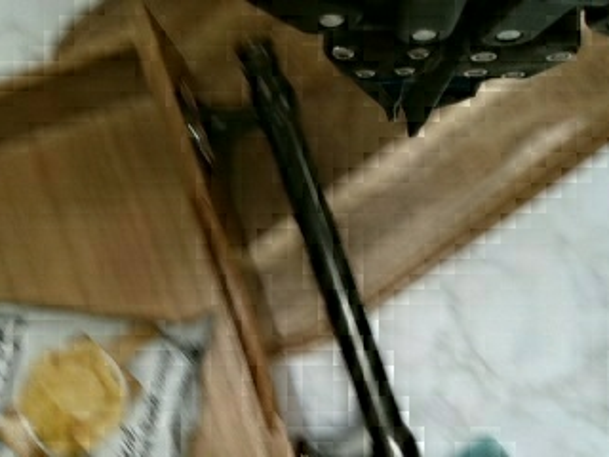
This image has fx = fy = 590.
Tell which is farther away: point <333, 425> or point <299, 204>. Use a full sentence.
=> In terms of distance to the camera, between point <333, 425> and point <299, 204> the larger belongs to point <333, 425>.
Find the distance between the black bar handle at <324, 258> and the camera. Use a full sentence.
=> Seen from the camera, the black bar handle at <324, 258> lies at a depth of 342 millimetres.
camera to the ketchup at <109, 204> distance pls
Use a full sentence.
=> I can't spot any ketchup.
